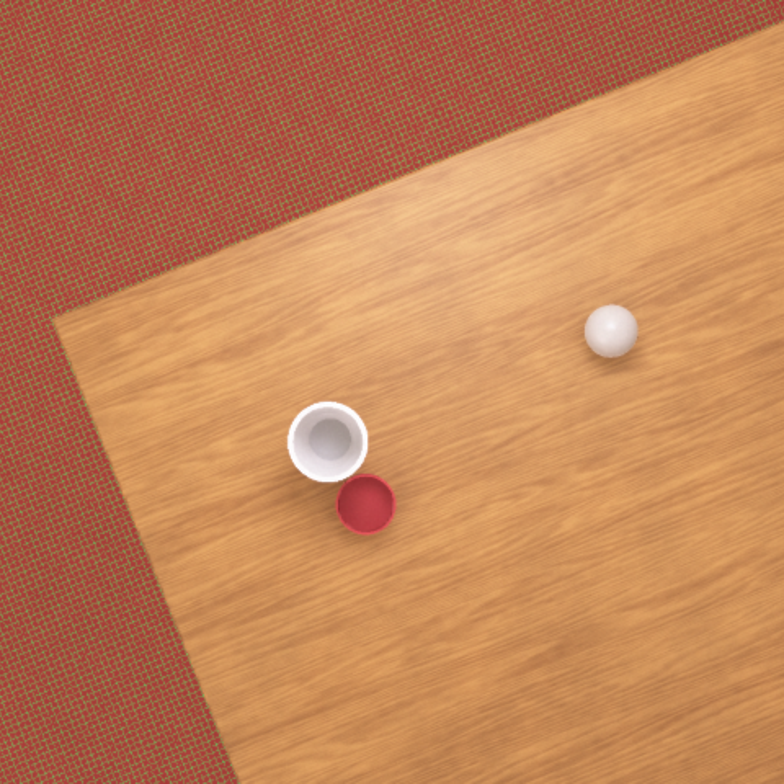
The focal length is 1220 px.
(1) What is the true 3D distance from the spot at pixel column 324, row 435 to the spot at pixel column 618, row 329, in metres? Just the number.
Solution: 0.254
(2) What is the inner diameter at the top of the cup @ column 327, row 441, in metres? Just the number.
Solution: 0.055
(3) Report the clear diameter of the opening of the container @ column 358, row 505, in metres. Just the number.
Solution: 0.046
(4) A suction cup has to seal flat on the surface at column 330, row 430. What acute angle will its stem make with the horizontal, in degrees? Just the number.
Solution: 89
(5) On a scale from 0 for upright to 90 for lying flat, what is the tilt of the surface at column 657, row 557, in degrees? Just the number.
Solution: 90
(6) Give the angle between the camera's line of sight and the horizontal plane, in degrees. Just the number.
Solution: 88
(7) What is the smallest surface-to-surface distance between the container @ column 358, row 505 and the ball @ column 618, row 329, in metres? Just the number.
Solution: 0.199
